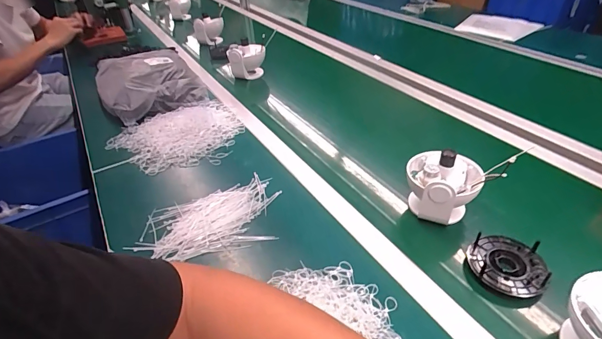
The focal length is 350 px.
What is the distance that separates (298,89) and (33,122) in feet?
3.02

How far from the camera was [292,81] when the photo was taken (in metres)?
1.19

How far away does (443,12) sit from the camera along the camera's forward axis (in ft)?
5.49

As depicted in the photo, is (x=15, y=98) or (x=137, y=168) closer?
(x=137, y=168)

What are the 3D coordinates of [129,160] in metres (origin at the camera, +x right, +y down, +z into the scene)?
(-0.364, -0.019, 0.744)

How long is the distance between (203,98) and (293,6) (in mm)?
1346

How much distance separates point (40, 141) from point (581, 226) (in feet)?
4.87

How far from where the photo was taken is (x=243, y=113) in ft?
2.90

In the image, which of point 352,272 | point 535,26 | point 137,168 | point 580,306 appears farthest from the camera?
point 535,26

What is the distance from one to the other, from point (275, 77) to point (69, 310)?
1.00m

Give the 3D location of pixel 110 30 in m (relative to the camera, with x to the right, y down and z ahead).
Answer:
(-0.675, -0.492, 1.242)

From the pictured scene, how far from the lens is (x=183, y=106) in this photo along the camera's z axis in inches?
35.51

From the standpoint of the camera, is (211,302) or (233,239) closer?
(211,302)

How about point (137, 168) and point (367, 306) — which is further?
point (137, 168)

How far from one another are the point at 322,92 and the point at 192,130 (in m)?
0.56

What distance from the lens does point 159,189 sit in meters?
0.67

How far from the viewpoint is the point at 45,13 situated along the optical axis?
119.2cm

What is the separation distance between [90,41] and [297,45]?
75.0cm

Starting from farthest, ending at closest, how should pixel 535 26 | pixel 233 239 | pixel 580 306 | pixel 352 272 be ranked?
pixel 535 26 → pixel 233 239 → pixel 352 272 → pixel 580 306

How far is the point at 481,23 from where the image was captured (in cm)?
149.9

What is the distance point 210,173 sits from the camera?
711mm

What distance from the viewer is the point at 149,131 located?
81.1cm

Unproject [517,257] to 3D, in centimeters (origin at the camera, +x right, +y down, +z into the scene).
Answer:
(30.8, 12.5, 49.9)
